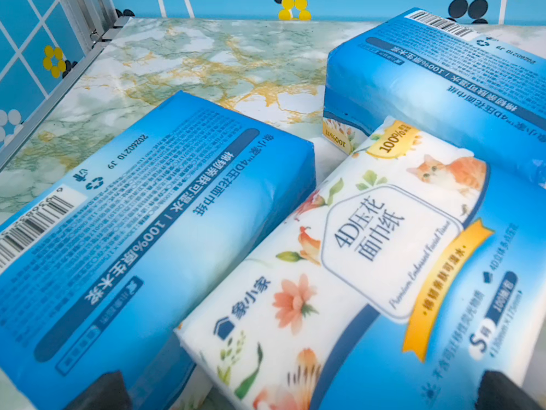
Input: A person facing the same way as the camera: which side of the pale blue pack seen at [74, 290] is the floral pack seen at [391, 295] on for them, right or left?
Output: right
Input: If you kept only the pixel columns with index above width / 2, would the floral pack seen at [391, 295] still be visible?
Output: yes
